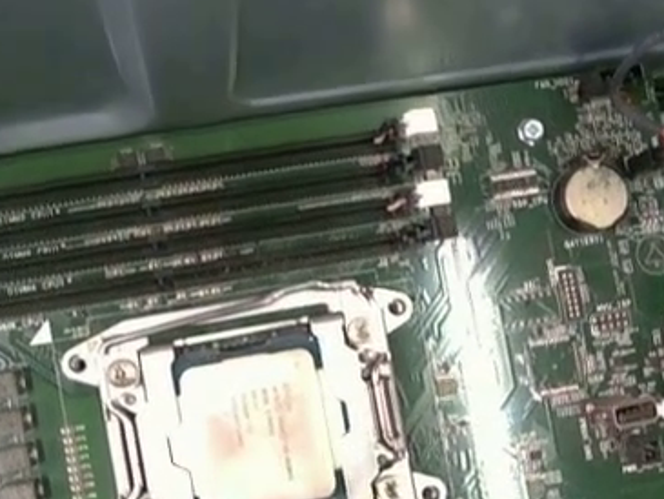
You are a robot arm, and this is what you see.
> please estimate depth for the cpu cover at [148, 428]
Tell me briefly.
Along the camera's viewing axis, the cpu cover at [148, 428] is 7.6 in out.
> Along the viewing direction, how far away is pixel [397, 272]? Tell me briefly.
The z-distance from the camera to pixel [397, 272] is 8.6 in.
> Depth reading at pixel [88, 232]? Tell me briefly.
Along the camera's viewing axis, pixel [88, 232] is 8.0 in out.
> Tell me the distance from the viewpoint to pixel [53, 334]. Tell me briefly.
Pixel [53, 334] has a depth from the camera of 7.8 in.
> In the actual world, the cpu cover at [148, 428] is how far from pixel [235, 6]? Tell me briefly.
The actual distance between the cpu cover at [148, 428] and pixel [235, 6] is close to 4.4 in.
